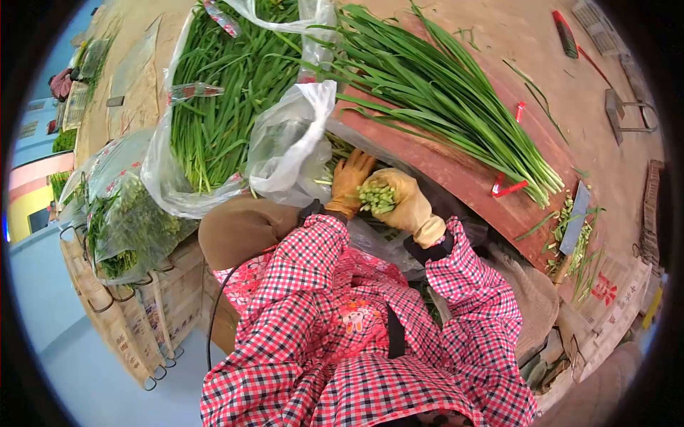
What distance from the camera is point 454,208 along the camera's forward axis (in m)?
0.434

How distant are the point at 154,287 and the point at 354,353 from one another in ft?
2.364

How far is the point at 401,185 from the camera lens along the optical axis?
0.327 metres

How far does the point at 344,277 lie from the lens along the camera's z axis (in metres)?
0.480

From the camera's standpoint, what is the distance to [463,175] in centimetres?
32.3

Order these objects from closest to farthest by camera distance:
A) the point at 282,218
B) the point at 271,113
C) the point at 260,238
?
the point at 271,113 → the point at 260,238 → the point at 282,218

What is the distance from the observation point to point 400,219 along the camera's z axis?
34.9 centimetres

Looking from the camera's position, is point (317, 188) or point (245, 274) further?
point (317, 188)

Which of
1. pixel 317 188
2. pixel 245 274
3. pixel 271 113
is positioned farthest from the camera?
pixel 317 188

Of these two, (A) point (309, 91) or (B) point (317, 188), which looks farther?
(B) point (317, 188)

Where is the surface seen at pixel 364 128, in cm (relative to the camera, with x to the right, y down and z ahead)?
(3.9, -14.6, 32.8)

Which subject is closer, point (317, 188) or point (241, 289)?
point (241, 289)

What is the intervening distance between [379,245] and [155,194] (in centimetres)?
60.2

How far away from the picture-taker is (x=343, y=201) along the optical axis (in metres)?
0.485

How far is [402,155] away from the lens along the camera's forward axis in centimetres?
33.3

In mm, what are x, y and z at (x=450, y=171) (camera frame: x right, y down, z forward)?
(183, -79, 327)

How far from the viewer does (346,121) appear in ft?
1.079

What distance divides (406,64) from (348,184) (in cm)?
29.8

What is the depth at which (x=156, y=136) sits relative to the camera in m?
0.331

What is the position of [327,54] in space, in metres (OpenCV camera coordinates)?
(-0.026, -0.315, 0.332)

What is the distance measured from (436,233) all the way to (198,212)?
517 mm

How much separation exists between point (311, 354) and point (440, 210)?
403 mm

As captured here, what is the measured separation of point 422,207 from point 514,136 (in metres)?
0.205
